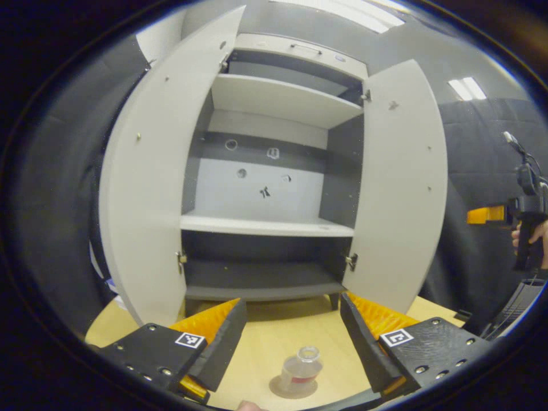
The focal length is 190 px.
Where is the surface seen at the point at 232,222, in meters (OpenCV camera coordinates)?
(-0.108, 0.050, 0.455)

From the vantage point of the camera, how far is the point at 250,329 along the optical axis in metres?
0.411

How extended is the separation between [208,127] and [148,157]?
53.0 centimetres

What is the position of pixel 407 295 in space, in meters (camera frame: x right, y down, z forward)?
(0.283, 0.222, 0.269)

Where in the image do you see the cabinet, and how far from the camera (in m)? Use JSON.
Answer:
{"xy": [270, 188], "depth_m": 0.721}

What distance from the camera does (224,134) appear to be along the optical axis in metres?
0.649

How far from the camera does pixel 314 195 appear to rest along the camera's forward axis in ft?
2.503

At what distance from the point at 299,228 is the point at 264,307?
0.344 meters

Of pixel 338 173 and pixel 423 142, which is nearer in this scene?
pixel 423 142

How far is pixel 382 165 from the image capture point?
41.0cm

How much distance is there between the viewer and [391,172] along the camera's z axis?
0.378 metres

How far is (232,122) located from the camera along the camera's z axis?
64.8 centimetres

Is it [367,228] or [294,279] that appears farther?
[294,279]

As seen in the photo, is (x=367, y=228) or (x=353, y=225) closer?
(x=367, y=228)

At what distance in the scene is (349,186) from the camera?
1.858 ft

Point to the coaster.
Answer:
[293, 390]

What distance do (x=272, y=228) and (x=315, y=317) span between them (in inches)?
15.02

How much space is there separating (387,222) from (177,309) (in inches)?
21.31

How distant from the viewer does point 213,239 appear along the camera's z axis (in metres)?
0.652

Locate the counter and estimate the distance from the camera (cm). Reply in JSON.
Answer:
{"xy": [264, 342], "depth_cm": 35.7}
